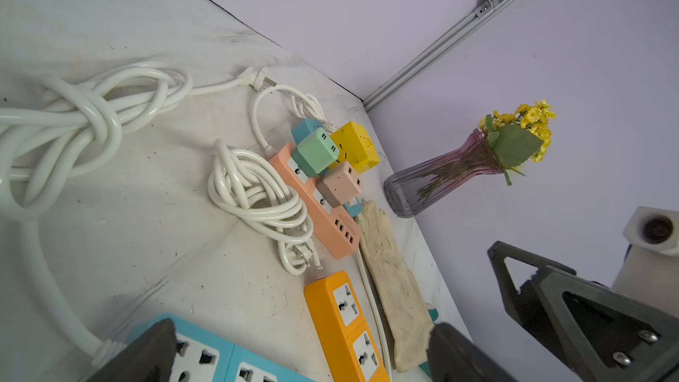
Input: How far ahead of the fingertips, along the gripper's axis, is the orange power strip located at (336, 228)? Use cm. Tell me briefly.
Output: 21.5 cm forward.
Input: Distance the end effector must still advance to draw level with the teal plug located at (315, 152)? Use cm. Tell me briefly.
Output: Close to 23.7 cm.
Input: Looking at the image, is the orange power strip located at (336, 228) situated on the gripper's left or right? Tell me briefly.
Output: It's right for the orange power strip located at (336, 228).
Input: teleop check: sideways distance from claw to the teal plug located at (315, 152)? Use cm. Tell me briefly.
Output: 1.2 cm to the right.
